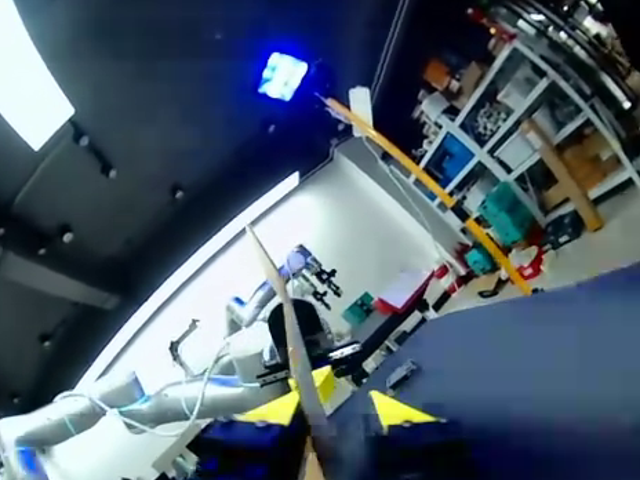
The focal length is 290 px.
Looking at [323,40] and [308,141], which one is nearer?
[323,40]

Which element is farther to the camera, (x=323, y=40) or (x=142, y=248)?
(x=142, y=248)

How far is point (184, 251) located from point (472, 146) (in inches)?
139.03

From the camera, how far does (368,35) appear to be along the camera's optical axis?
8.894ft

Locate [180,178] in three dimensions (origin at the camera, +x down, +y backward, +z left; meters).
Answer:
(-0.761, -3.054, 1.624)

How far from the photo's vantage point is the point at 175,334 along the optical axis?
10.126ft

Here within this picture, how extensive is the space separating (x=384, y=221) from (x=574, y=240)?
2471 millimetres

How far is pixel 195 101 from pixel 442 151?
103.73 inches

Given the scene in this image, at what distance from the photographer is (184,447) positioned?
2.456 meters

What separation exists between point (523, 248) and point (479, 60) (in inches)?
66.49

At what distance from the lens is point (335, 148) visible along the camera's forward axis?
396.1 cm

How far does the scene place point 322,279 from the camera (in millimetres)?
1656

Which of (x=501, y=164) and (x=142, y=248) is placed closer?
(x=501, y=164)

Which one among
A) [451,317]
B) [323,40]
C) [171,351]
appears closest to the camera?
[451,317]

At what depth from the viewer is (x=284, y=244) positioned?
11.854ft

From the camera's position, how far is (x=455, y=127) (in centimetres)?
240.9

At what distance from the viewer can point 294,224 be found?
373.2 cm

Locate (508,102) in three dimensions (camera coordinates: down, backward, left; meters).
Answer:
(-1.193, -1.805, -1.491)

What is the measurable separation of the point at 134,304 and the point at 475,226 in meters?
3.889

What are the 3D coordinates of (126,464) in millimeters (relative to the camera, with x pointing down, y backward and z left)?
(2771, -2266, 2642)

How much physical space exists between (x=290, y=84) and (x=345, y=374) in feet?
4.618

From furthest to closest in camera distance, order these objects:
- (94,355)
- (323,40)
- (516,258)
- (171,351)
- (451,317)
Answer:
(94,355) > (323,40) > (516,258) > (171,351) > (451,317)

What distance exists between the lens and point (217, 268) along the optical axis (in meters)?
3.450
